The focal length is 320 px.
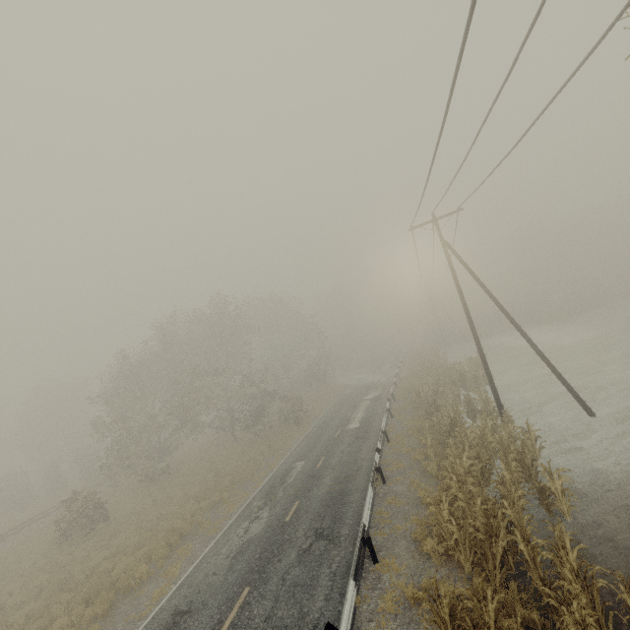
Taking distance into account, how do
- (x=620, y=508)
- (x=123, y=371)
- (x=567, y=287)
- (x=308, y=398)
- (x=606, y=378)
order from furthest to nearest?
1. (x=567, y=287)
2. (x=308, y=398)
3. (x=123, y=371)
4. (x=606, y=378)
5. (x=620, y=508)

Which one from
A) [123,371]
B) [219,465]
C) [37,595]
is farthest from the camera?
[123,371]

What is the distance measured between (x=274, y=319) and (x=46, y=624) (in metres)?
34.0

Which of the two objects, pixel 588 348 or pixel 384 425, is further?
pixel 588 348

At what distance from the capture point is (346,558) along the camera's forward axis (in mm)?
10555

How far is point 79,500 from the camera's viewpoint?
20.6m

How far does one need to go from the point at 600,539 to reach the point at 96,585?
19.6 meters

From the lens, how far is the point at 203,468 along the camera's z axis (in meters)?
27.4

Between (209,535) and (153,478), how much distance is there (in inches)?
512

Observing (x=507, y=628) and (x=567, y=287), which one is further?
(x=567, y=287)

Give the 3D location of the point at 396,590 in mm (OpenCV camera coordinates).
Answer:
(2298, 7786, 8914)

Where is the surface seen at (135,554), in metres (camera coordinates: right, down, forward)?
(-8.64, 11.53, 15.15)

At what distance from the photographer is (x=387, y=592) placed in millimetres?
8758

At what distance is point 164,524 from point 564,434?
21.6m

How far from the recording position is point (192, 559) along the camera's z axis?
13852 millimetres

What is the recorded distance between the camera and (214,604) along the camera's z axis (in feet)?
33.6

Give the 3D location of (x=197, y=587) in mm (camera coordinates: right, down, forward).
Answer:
(-4295, 9937, 11500)

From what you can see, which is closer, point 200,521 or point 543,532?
point 543,532

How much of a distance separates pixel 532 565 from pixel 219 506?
53.7 feet
